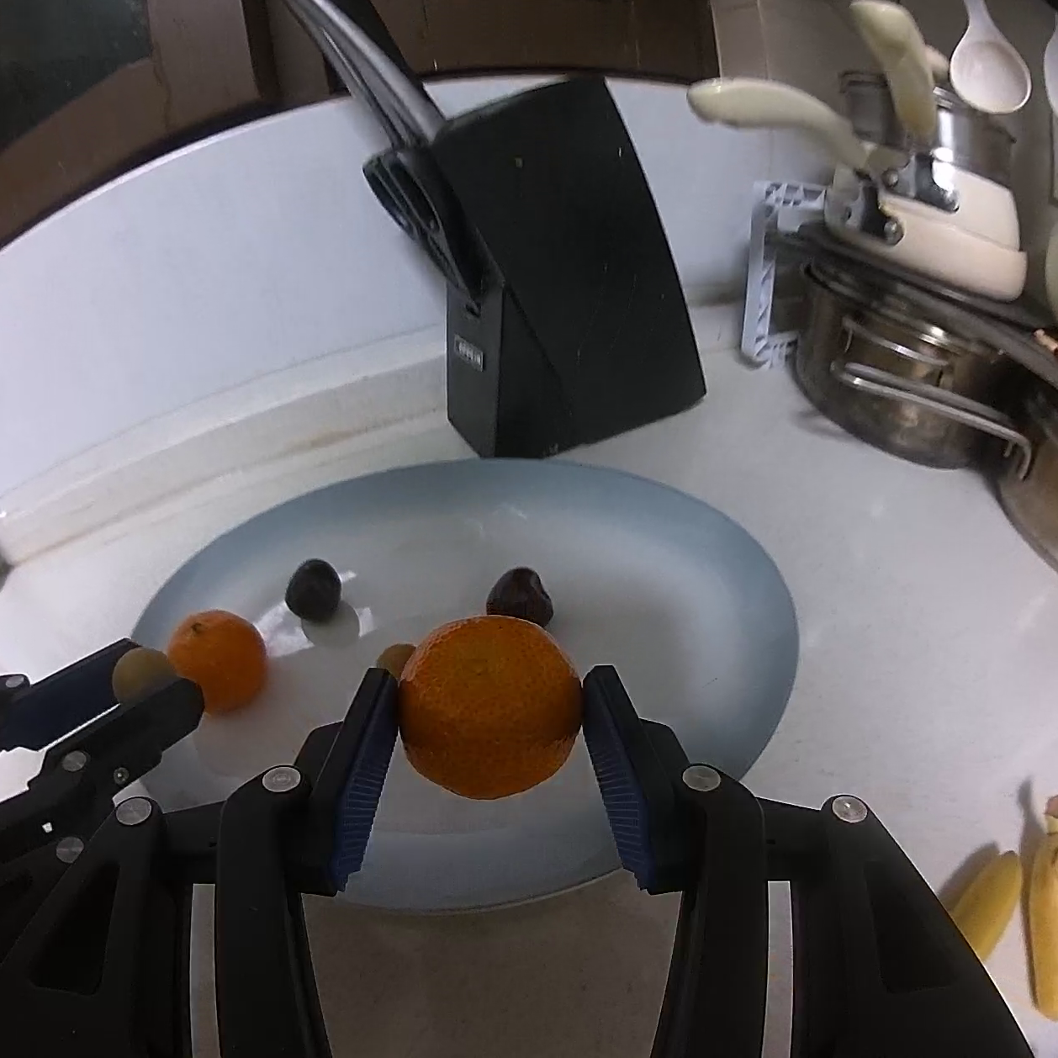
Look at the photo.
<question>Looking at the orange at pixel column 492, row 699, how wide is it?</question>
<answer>1.6 in</answer>
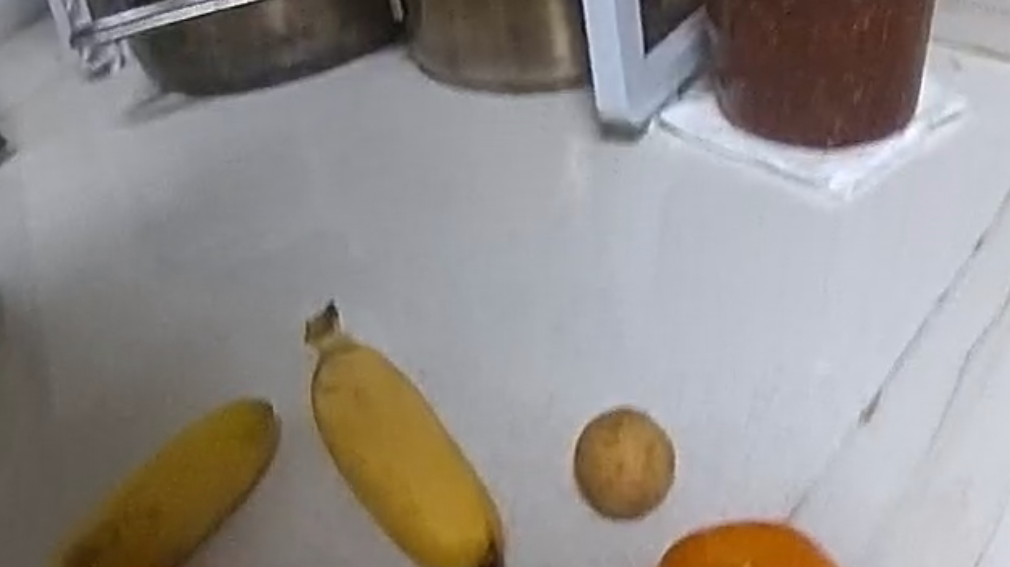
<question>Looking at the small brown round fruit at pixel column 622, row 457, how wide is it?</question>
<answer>1.1 in</answer>
